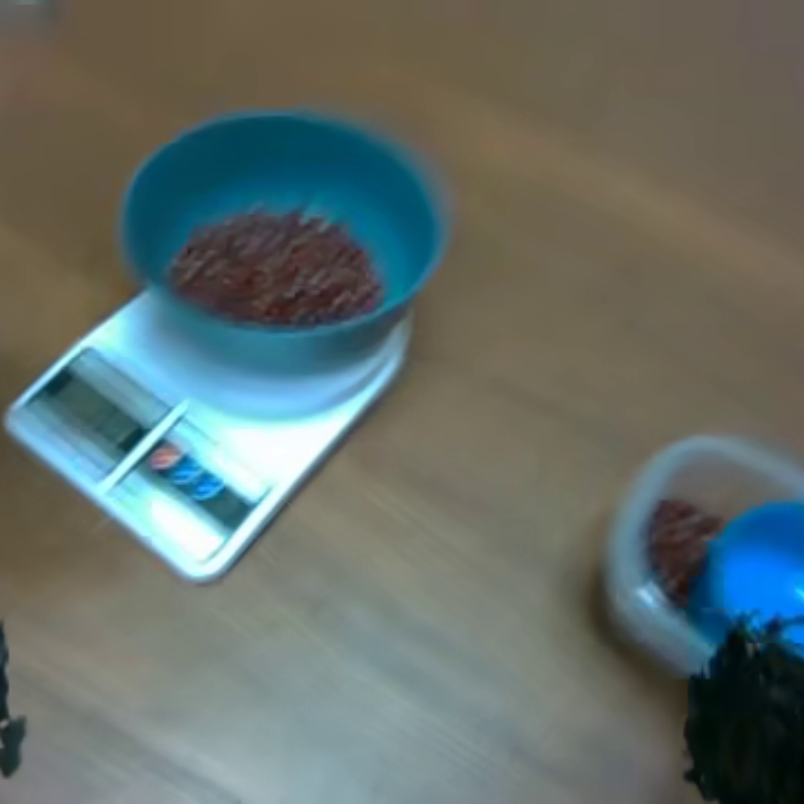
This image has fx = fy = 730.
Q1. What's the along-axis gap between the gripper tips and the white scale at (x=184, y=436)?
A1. about 279 mm

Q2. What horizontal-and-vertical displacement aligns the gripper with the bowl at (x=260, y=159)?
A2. 64 mm left, then 21 mm up

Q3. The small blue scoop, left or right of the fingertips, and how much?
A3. 208 mm right

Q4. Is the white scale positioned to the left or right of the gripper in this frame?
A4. left

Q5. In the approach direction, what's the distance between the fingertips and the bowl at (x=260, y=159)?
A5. about 390 mm

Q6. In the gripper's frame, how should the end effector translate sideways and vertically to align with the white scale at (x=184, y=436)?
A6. 98 mm left, then 112 mm down

